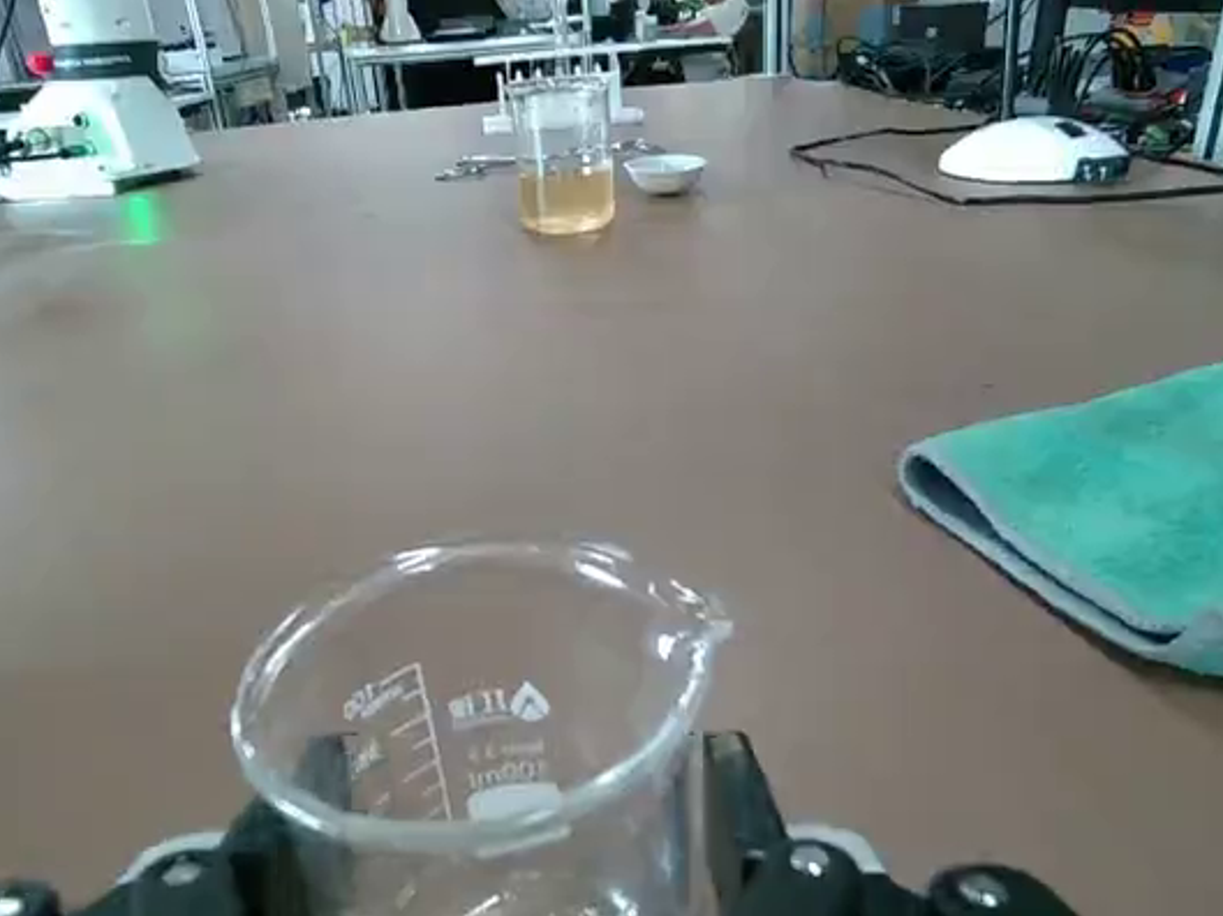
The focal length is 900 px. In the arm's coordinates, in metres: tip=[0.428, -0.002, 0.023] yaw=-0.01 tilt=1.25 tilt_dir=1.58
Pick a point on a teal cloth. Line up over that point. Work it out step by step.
Teal cloth: pixel (1152, 507)
Where the gripper would land: (527, 757)
Gap right in the image ≈ 0.163 m
Gap up in the image ≈ 0.091 m
Image right, in the arm's axes = (cos(yaw), sin(yaw)) = (cos(-0.01), sin(-0.01)) = (1.000, -0.010)
Image up, in the arm's axes = (-sin(yaw), cos(yaw)) = (0.010, 1.000)
Move = gap right × image right + gap up × image up = 0.163 × (1.000, -0.010) + 0.091 × (0.010, 1.000) = (0.164, 0.089) m
New position = tip + move = (0.428, -0.002) + (0.164, 0.089) = (0.592, 0.087) m
Distance to move = √(0.164² + 0.089²) = 0.187 m
Lined up to begin with (within 0.02 m)? 0.187 ≥ 0.02, so no
